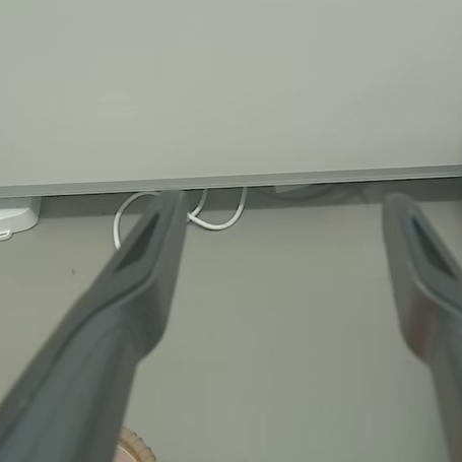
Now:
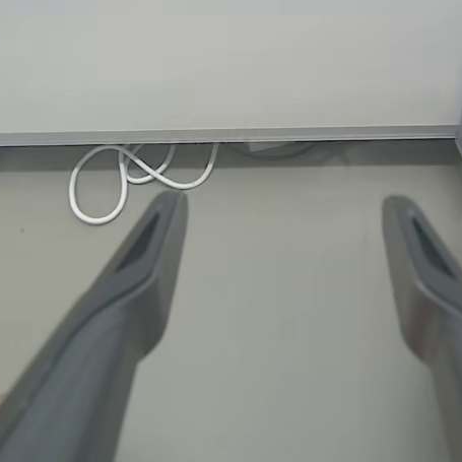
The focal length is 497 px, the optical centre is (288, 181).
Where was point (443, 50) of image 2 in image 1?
[450, 98]
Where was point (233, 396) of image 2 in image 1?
[272, 419]
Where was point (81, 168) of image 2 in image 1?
[122, 212]
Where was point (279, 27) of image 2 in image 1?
[302, 85]
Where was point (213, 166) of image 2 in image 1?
[243, 207]
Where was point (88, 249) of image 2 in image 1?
hidden
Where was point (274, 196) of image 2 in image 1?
[300, 234]
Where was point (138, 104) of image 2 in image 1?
[176, 154]
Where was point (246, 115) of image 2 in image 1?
[273, 161]
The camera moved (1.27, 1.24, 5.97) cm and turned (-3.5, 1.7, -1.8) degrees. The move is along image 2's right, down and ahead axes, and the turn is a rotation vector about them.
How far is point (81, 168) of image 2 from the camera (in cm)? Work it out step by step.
Same point in image 1: (122, 212)
Lens distortion: small
With the camera's turn undone = (122, 212) rotated by (3.5, -1.7, 1.8) degrees = (105, 176)
Parallax in x = 105 - 81 = 24 px
Pixels from centre = 105 - 288 = -183 px
Depth = (focal length · move right - pixels from centre · move ahead) / parallax = (497 · 1.27 - (-183) · 5.97) / 24 = (631.19 - (-1092.51)) / 24 = 1723.7 / 24 = 71.8 cm
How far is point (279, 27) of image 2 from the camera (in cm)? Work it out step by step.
Same point in image 1: (302, 85)
Lens distortion: small
With the camera's turn undone = (302, 85) rotated by (3.5, -1.7, 1.8) degrees = (291, 53)
Parallax in y = 53 - 27 = 26 px
Pixels from centre = 53 - 181 = -128 px
Depth = (focal length · move down - pixels from centre · move ahead) / parallax = (497 · 1.24 - (-128) · 5.97) / 26 = (616.28 - (-764.16)) / 26 = 1380.44 / 26 = 53.1 cm
